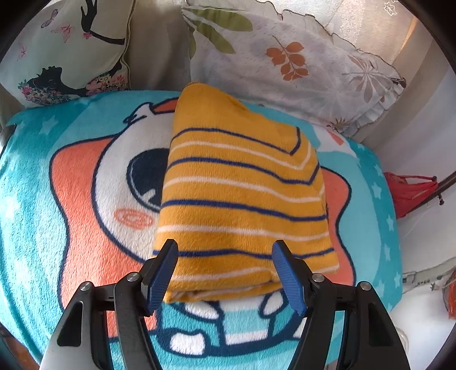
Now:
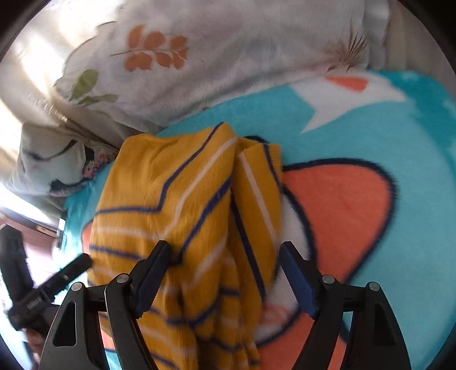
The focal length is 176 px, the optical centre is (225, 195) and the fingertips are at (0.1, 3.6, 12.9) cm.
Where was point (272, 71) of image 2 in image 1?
[309, 113]
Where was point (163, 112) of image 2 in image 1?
[237, 87]
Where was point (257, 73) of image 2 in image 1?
[304, 109]
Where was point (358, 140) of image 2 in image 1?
[336, 165]
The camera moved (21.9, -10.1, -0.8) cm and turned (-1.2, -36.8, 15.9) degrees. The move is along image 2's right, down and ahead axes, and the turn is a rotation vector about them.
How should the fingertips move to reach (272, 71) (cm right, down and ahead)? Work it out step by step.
Same point in image 1: (309, 113)
Lens distortion: too large to triangulate
Depth ≈ 16.3 cm
Right of the camera ≈ 5.6 cm
Down from the camera ≈ -14.7 cm
Offset = (right, down, depth) - fingertips = (5.6, -14.7, 16.3) - (0.1, 3.6, 12.9) = (5.5, -18.3, 3.4) cm
Between the fingers? no
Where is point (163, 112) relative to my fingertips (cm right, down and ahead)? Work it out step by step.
Same point in image 1: (237, 87)
Lens distortion: noticeable, but triangulation still works here
Without the rotation = (237, 87) rotated by (1.2, 36.8, -15.9) degrees = (330, 39)
Shift in x = 330 - 163 = 167 px
Pixels from centre = 330 - 225 = 105 px
Depth = (focal length · move right - pixels from centre · move ahead) / shift = (176 · 21.9 - 105 · (-0.8)) / 167 = (3854.4 - (-84)) / 167 = 3938.4 / 167 = 23.6 cm
Right of the camera ≈ -9.4 cm
Down from the camera ≈ -12.8 cm
Offset = (right, down, depth) - fingertips = (-9.4, -12.8, 23.6) - (0.1, 3.6, 12.9) = (-9.5, -16.4, 10.7) cm
Between the fingers? no
